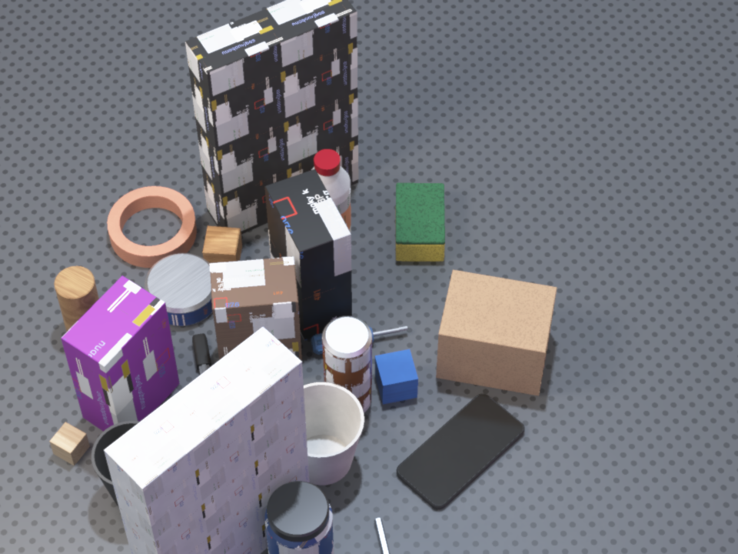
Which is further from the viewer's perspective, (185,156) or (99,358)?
(185,156)

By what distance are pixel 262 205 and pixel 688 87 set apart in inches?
23.01

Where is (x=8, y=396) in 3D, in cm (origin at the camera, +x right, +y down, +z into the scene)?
(-40.8, 13.5, 191.1)

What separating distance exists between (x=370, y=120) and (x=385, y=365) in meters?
0.394

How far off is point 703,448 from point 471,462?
0.260m

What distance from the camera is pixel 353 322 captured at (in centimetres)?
180.7

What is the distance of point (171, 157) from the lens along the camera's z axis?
6.927 ft

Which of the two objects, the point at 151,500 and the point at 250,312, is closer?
the point at 151,500

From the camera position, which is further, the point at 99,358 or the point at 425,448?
the point at 425,448

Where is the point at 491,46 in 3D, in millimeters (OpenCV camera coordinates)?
(161, -303, 2219)

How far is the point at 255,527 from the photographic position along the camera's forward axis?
5.723 feet

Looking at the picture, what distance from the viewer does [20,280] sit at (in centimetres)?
200.3

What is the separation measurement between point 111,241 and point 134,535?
48.8 cm

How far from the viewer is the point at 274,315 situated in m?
1.813

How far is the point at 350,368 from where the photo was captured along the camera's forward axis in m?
1.803

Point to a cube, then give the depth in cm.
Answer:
[69,443], 184.3 cm

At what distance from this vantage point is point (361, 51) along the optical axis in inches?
87.14

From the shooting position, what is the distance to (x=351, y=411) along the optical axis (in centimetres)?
182.3

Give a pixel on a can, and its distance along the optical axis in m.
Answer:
(182, 288), 1.954 m
